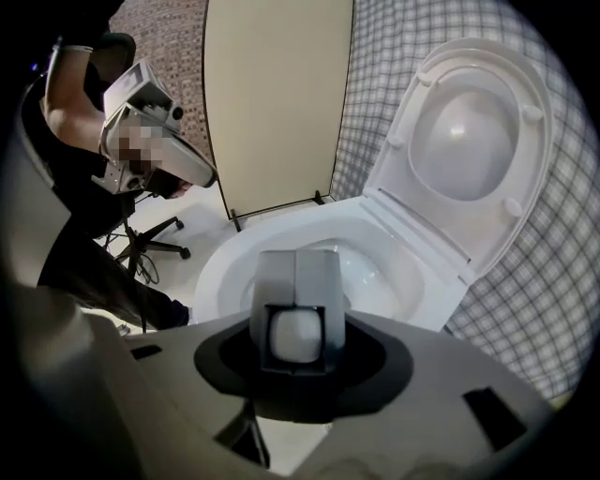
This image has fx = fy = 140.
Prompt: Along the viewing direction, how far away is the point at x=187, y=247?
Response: 770mm

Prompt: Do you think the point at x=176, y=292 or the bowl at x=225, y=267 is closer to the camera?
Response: The bowl at x=225, y=267

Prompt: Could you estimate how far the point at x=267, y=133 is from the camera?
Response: 721mm

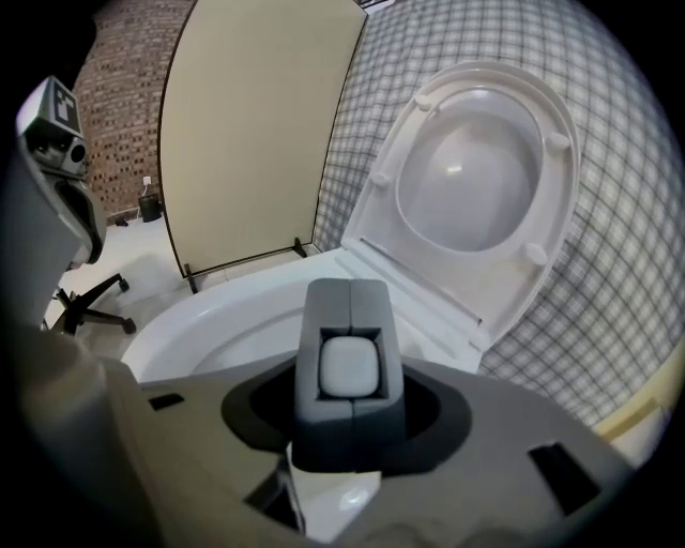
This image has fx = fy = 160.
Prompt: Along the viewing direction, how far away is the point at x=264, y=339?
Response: 296mm

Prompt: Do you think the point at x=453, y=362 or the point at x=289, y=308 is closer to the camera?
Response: The point at x=453, y=362

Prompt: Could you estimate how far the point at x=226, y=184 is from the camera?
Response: 615mm

